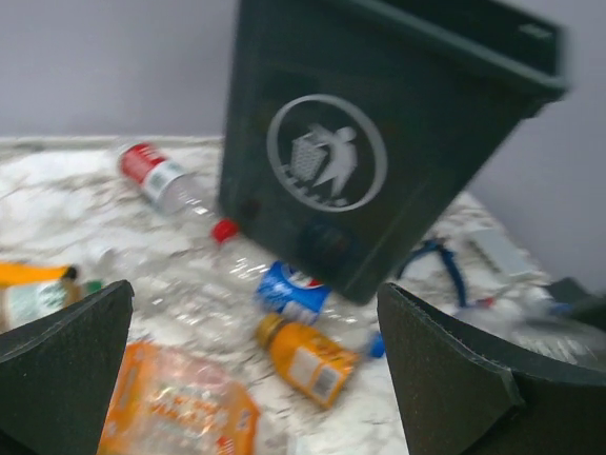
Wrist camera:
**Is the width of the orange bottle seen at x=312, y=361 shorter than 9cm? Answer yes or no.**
Yes.

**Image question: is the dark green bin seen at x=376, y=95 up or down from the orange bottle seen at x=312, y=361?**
up

